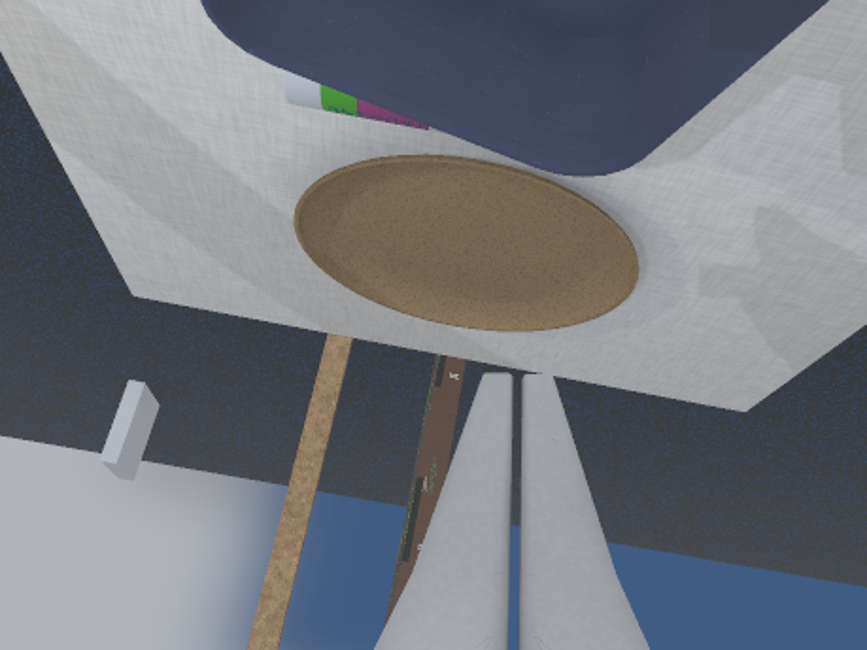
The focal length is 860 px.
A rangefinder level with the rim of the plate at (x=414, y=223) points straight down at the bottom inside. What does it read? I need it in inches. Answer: 0.4
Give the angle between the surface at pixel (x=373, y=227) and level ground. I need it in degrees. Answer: 0
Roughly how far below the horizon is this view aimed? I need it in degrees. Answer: 23
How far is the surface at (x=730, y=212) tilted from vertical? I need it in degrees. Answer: 90
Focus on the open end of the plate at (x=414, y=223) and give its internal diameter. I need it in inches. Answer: 8.1
